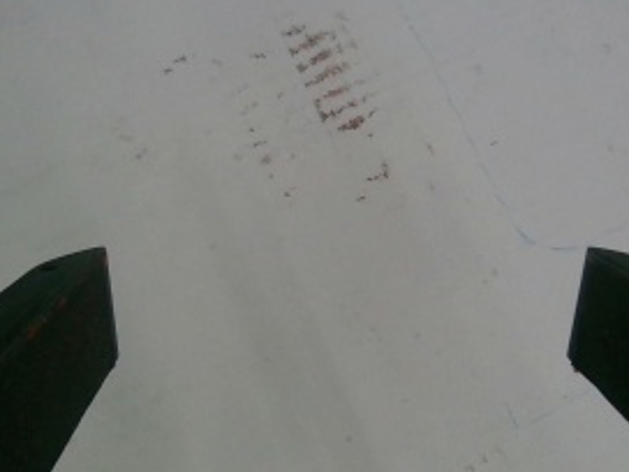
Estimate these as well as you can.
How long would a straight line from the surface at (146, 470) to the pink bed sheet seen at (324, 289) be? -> Not found
If I'm looking through this camera, how far away is the white sheet seen at (327, 248)? -> 27.7 centimetres
distance camera the surface at (521, 220) -> 29.6 centimetres
Is the surface at (176, 246) more than 17 centimetres from where the picture was taken? (Y/N) -> Y
